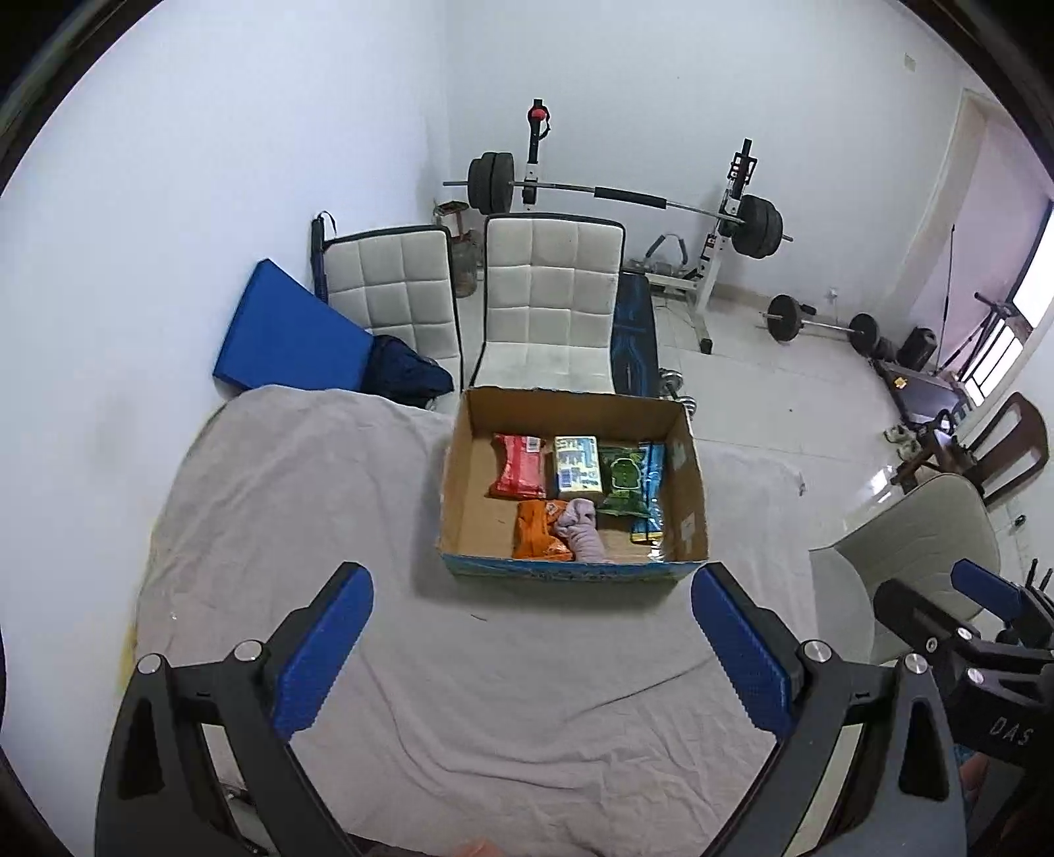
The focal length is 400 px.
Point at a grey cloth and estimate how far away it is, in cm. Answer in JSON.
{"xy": [330, 501], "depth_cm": 58.5}
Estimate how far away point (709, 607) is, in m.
0.100
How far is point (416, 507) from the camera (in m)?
0.593
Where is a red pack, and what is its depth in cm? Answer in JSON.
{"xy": [521, 467], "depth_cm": 59.8}
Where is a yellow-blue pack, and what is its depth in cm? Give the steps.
Pixel: (577, 465)
Edges: (554, 471), (599, 466)
Apparent size = sqrt((599 - 554)**2 + (471 - 466)**2) = 45 px
Actual size ~ 6.6 cm
Depth = focal length * actual size / apparent size = 400 * 6.6 / 45 = 58.7 cm
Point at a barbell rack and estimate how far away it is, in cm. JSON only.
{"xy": [657, 200], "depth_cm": 153.6}
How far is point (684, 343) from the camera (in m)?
1.969
